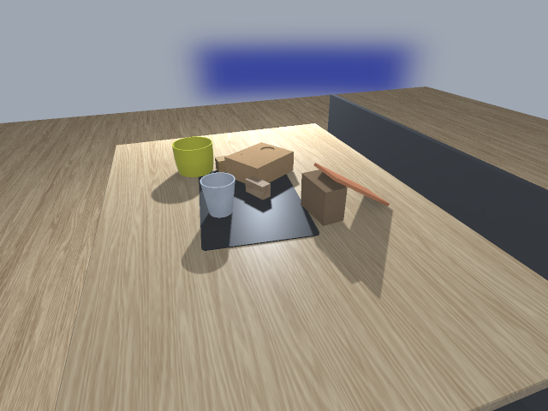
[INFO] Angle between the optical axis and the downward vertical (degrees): 60
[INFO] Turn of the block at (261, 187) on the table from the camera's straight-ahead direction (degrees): 45
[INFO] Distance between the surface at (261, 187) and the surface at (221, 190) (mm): 144
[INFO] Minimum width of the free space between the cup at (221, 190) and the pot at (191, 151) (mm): 184
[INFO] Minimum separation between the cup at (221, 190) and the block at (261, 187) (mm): 81
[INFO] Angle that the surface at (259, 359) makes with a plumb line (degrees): 90
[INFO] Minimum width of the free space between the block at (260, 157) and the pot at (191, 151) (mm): 54
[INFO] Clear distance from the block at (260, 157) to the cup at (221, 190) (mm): 116
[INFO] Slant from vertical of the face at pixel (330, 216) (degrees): 0
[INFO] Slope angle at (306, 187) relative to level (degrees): 90
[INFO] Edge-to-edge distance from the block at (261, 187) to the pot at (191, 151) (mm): 173
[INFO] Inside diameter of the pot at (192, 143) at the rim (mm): 120
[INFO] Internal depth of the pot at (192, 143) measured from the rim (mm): 87
